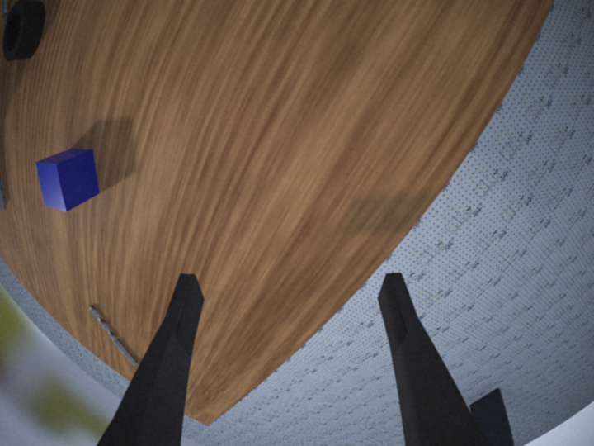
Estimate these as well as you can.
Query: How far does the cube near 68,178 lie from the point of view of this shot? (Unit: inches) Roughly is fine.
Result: 5 inches
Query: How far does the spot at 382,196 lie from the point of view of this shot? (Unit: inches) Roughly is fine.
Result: 4 inches
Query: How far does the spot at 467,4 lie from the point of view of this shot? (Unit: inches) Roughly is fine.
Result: 3 inches
